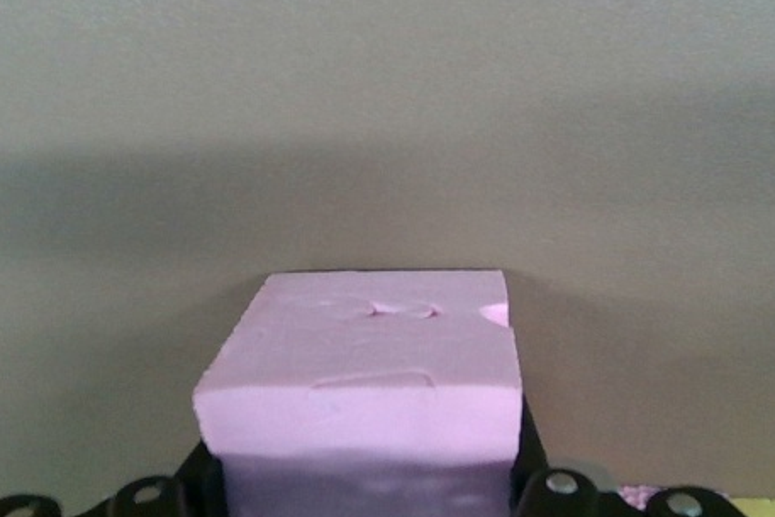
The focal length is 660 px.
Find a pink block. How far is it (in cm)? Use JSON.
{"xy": [358, 404], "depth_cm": 11.9}
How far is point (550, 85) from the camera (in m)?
0.16
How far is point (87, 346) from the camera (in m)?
0.19
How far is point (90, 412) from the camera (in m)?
0.20
